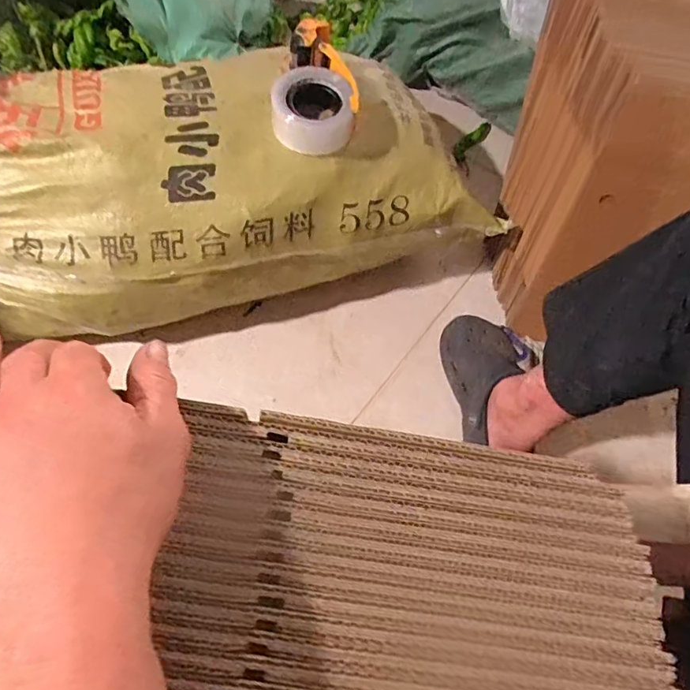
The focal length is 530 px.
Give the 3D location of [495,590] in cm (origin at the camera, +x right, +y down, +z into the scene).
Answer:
(7.0, 11.3, 25.4)

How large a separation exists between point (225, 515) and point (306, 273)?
563 mm

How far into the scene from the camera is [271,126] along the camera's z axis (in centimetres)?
70.4

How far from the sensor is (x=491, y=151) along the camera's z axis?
42.08 inches

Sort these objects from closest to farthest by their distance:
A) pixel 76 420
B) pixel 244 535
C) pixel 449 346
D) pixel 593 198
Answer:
pixel 76 420
pixel 244 535
pixel 593 198
pixel 449 346

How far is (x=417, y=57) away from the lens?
41.13 inches

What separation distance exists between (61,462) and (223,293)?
0.572 m

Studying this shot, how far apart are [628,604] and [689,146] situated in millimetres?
552

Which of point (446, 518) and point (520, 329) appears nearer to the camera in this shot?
point (446, 518)

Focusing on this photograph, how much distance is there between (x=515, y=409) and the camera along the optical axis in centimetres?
70.3

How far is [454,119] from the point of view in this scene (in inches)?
44.10

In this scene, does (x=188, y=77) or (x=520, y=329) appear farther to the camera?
(x=520, y=329)

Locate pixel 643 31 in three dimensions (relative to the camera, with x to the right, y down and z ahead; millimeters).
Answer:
(348, -366, 607)

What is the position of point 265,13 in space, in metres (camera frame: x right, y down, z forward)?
(-0.149, -0.619, 0.962)

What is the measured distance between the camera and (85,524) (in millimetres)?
194

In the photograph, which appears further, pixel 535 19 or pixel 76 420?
pixel 535 19

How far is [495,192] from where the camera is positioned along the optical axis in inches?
39.78

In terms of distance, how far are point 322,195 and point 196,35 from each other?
414mm

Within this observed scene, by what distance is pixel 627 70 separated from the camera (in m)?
0.571

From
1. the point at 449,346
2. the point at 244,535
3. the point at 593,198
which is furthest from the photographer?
the point at 449,346

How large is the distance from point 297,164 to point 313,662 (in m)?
0.606

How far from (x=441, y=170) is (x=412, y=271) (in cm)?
23.4

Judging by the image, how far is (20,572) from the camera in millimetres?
183
